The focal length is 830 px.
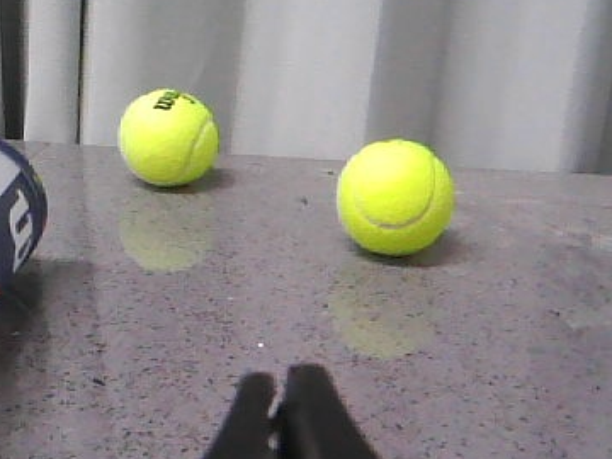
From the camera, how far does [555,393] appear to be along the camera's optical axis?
0.355 metres

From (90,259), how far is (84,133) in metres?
0.254

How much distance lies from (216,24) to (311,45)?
80mm

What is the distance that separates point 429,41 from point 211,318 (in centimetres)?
36.8

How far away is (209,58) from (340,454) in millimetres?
623

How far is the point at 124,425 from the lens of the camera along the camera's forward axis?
12.11 inches

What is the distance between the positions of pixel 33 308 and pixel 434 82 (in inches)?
16.14

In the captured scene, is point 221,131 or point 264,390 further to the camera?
point 221,131

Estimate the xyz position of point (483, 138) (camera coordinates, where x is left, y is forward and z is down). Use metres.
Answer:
(-0.148, 0.699, -0.076)

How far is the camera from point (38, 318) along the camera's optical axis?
0.381m

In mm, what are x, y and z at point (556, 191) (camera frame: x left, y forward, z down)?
(-191, 646, -29)

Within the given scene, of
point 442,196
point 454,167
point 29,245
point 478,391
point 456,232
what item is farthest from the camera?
point 454,167

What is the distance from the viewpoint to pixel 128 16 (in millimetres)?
641

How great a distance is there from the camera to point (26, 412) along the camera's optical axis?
0.311 metres

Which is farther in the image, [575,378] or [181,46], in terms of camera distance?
[181,46]

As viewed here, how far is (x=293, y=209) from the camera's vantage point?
0.553 metres

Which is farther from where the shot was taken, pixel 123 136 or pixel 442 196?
pixel 123 136

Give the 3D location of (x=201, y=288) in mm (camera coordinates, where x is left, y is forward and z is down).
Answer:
(53, 426, 30)

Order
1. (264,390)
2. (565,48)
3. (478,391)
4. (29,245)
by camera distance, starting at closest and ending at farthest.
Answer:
(264,390) → (478,391) → (29,245) → (565,48)

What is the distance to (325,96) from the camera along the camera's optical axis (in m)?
0.675

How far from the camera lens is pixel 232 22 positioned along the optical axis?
674mm

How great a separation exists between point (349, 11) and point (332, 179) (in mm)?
133

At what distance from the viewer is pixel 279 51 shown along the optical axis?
67.6 cm
